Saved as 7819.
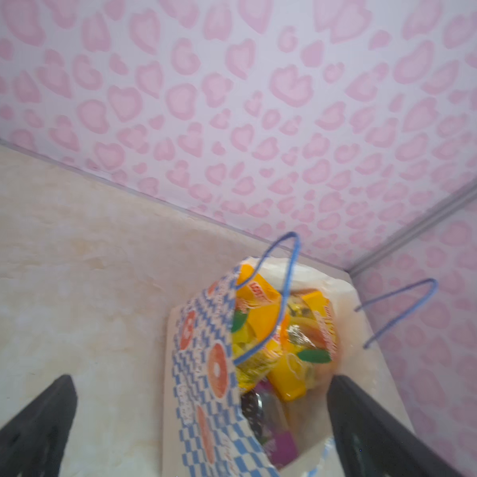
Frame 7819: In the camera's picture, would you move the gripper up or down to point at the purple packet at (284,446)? Move down in the image.
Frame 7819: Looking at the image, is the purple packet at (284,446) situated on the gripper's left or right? Should be right.
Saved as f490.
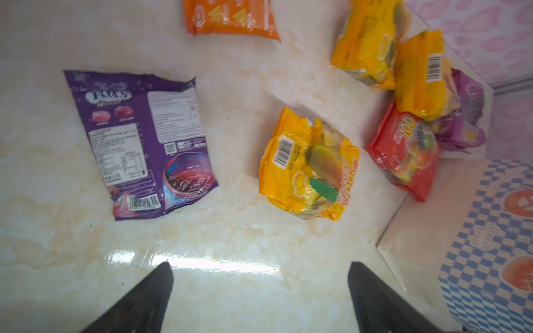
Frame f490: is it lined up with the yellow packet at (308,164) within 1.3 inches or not No.
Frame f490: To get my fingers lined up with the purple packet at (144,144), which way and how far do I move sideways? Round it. 5 inches to the left.
